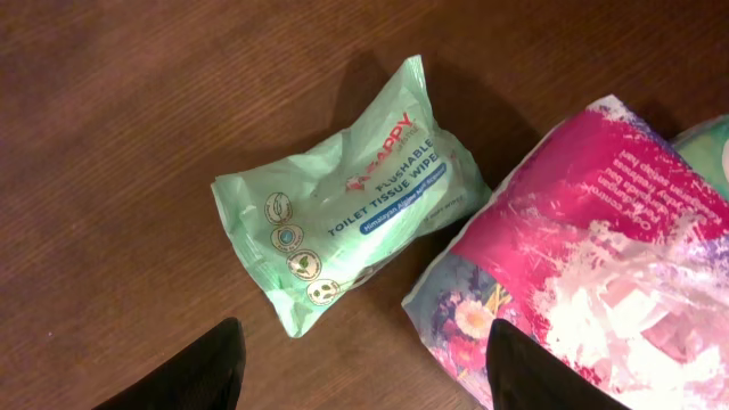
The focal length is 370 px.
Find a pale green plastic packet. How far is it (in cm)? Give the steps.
Pixel: (327, 210)
Edges: (245, 265), (453, 135)
Size in the image = √((453 - 245)² + (265 - 135)²) = 245 px
Real size ≈ 11.3 cm
Distance = focal length · real size / size in the image = 370 · 11.3 / 245 = 17.1 cm
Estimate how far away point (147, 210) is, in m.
0.192
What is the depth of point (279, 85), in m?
0.203
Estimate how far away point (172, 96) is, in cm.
19.9
